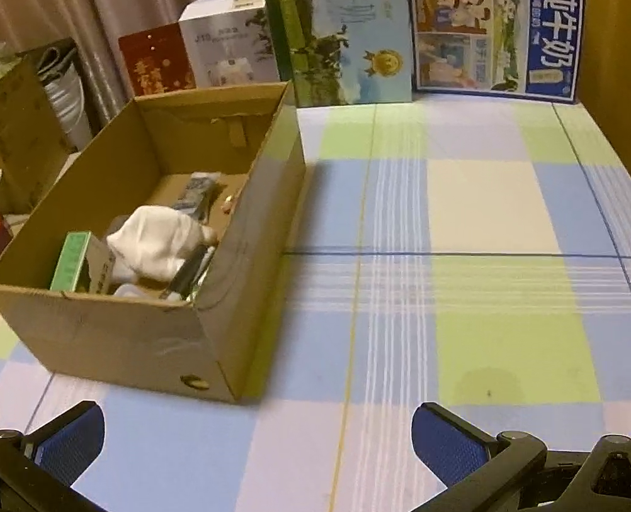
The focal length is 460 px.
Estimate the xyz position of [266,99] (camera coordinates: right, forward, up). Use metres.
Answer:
(-0.055, 0.532, 0.185)

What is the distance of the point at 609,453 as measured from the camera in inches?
2.86

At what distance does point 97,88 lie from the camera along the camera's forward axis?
161.3 centimetres

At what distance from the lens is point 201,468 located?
1.102 feet

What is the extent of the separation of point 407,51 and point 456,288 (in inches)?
15.63

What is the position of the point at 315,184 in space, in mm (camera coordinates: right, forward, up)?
(0, 589, 90)

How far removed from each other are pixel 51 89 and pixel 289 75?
1116 mm

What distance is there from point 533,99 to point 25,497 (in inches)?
32.24

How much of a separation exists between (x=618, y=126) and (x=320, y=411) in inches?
33.74

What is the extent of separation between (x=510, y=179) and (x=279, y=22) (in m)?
0.39

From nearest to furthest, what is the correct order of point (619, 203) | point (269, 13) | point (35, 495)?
point (35, 495)
point (619, 203)
point (269, 13)

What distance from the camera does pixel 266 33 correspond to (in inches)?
25.41

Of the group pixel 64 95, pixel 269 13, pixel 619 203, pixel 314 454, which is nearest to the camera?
pixel 314 454

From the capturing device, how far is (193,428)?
14.30 inches

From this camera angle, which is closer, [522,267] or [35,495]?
[35,495]

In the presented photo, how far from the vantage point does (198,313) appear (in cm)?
29.6

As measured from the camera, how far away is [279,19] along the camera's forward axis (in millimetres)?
628

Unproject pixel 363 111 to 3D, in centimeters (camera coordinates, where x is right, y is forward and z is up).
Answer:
(7.7, 71.2, 22.5)

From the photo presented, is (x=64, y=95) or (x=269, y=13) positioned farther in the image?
(x=64, y=95)

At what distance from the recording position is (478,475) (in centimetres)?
7.3

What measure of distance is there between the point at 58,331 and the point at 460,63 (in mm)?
673

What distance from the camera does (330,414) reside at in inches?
14.33

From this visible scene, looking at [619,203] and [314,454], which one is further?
[619,203]
